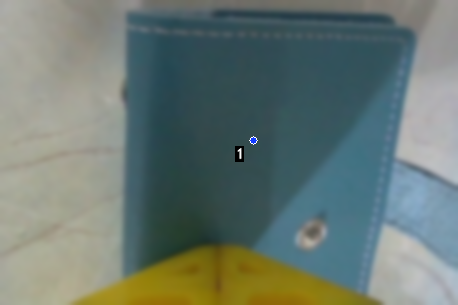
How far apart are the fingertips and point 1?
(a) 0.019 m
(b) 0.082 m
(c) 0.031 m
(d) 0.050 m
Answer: (c)
